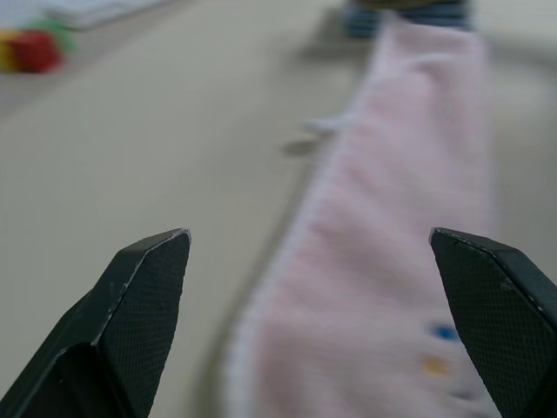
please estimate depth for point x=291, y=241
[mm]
~208 mm.
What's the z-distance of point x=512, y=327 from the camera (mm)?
~67 mm.
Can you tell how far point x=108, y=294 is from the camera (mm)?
~63 mm.
